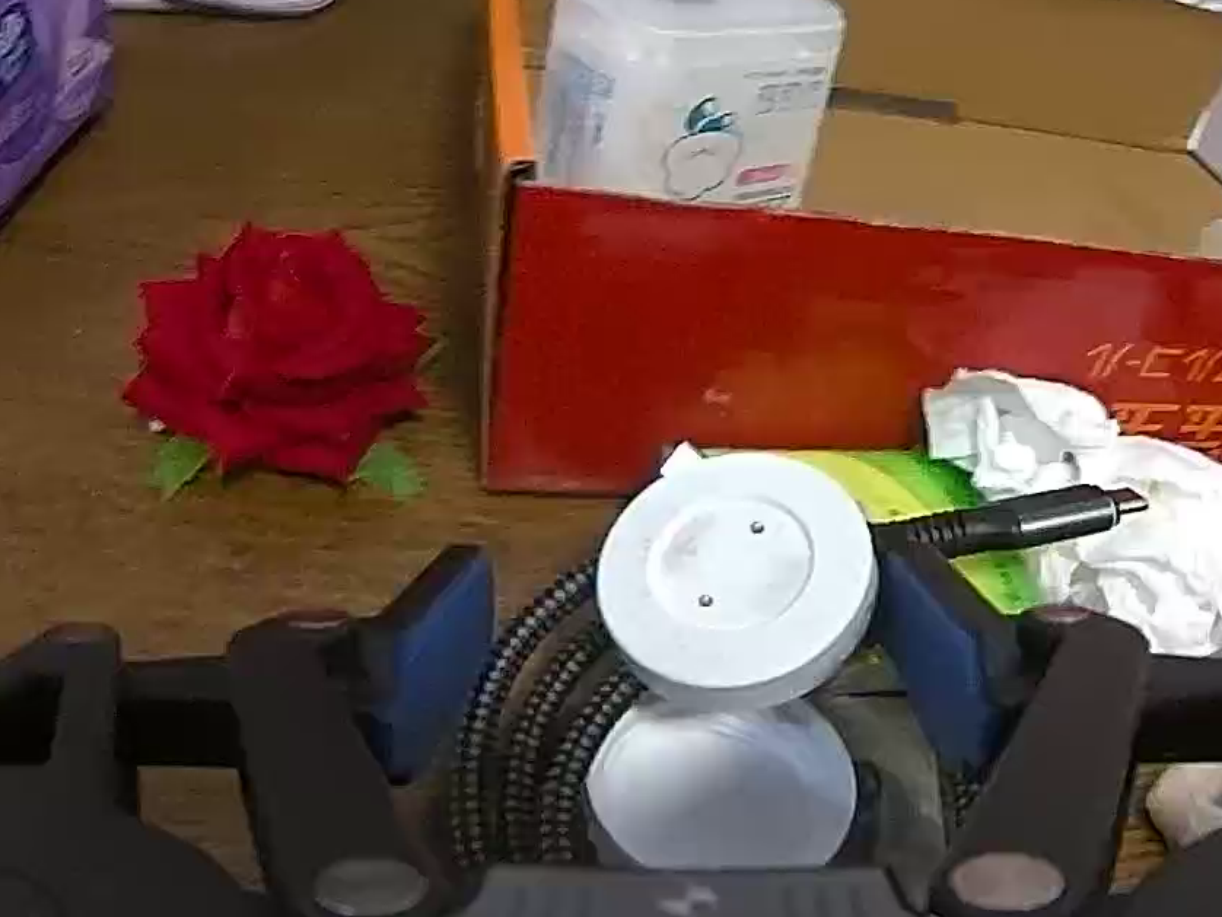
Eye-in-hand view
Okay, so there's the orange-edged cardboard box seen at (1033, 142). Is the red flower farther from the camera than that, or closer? closer
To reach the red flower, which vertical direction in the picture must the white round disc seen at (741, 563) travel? up
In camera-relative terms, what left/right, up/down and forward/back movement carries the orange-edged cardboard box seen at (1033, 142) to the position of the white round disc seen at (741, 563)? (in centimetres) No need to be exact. left: 13, down: 10, back: 29
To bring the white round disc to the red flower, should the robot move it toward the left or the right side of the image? left
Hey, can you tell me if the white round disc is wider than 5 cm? no
